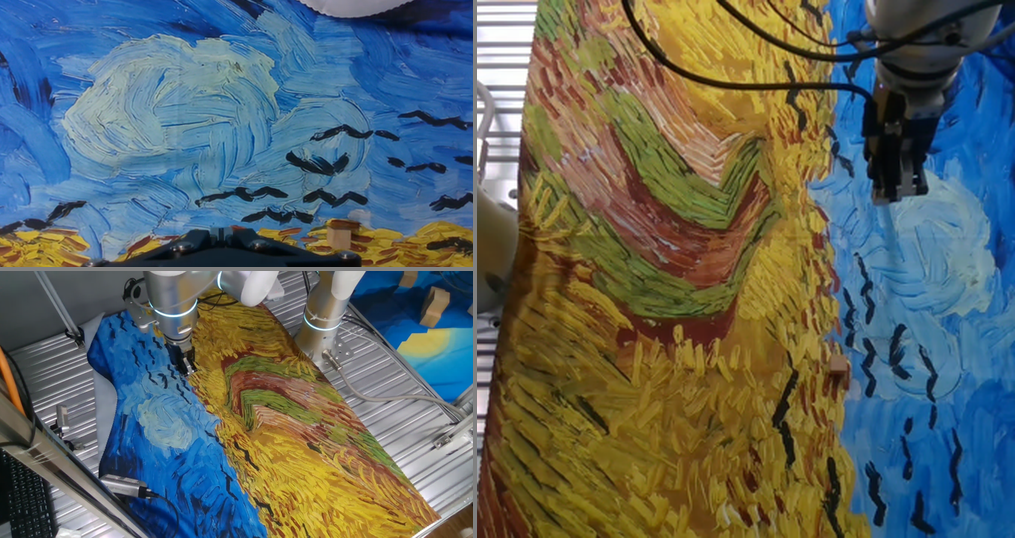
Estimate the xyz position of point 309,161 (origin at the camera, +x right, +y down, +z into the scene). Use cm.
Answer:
(8.1, 3.1, 44.3)

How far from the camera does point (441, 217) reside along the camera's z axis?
46.4cm

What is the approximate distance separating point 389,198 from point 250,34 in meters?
0.242

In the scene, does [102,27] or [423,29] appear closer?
[102,27]

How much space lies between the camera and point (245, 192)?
1.414 ft

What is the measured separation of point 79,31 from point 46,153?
12.9 centimetres

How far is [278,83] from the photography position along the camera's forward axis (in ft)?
1.438

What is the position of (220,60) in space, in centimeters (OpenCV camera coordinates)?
(-1.8, -7.9, 42.9)

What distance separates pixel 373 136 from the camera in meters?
0.453

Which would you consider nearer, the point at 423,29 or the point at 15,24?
the point at 15,24

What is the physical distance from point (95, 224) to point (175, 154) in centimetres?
10.8

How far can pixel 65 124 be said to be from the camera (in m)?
0.405

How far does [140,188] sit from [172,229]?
5.5 centimetres

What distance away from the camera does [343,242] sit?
43.0 cm

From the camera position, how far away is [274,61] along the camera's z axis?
438 millimetres

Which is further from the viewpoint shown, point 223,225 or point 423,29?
point 423,29

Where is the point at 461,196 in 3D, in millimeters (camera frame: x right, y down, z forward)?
(261, 73, 469)

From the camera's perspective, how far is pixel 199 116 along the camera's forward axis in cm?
42.5

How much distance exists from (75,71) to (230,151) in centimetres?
18.3

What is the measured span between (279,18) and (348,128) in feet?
0.479

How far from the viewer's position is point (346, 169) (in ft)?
1.471
